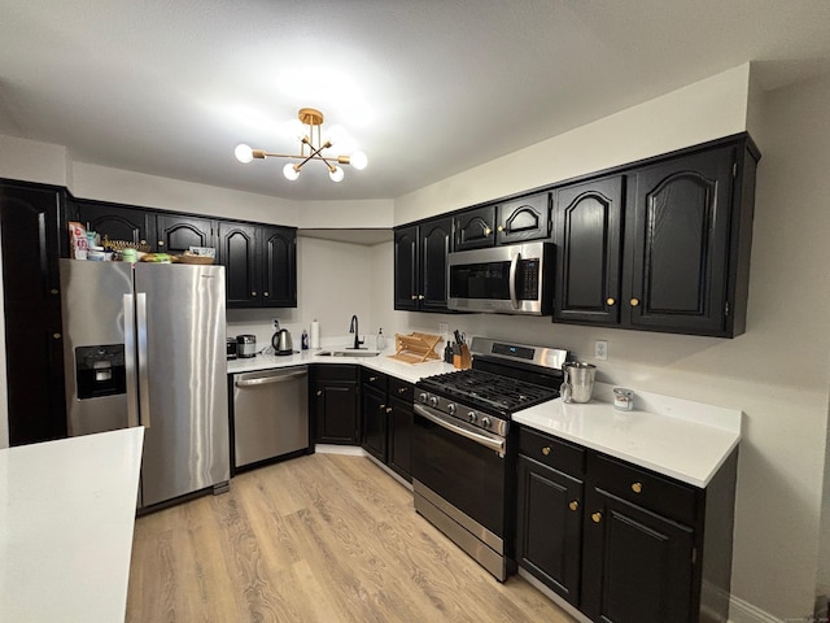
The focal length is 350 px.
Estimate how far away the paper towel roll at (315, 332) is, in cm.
390.5
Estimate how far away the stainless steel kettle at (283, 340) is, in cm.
355.7
